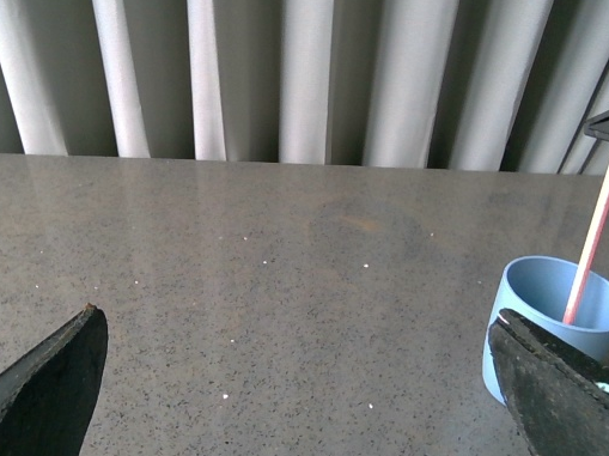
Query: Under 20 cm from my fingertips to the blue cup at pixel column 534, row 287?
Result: no
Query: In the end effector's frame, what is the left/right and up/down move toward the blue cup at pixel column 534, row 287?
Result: 21.0 cm to the right, 15.7 cm down
